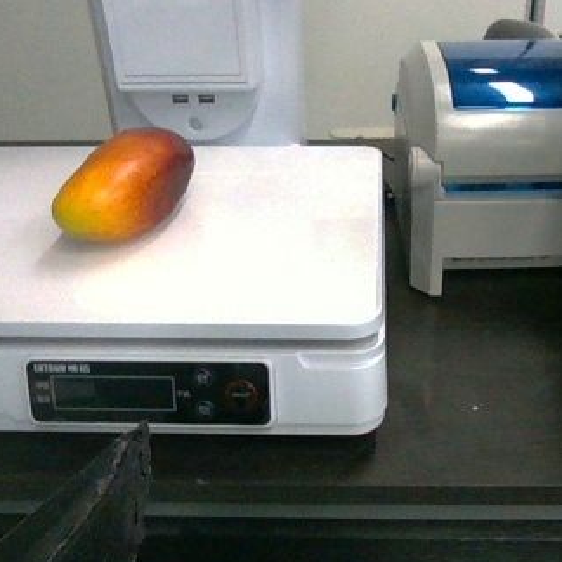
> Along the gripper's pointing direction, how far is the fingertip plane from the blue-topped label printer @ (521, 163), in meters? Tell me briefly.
Around 0.402 m forward.
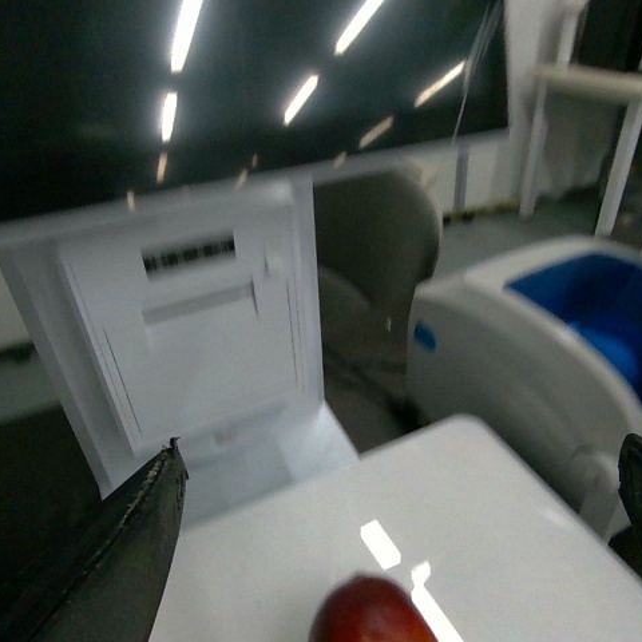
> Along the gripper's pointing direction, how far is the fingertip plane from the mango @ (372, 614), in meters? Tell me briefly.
Around 0.067 m forward.
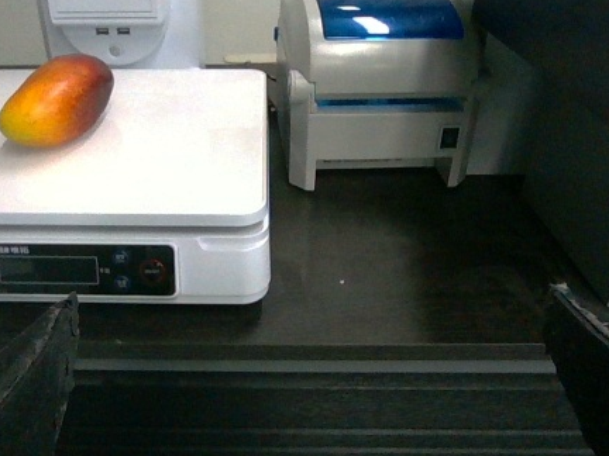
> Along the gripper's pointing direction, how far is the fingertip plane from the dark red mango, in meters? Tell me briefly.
Around 0.316 m forward.
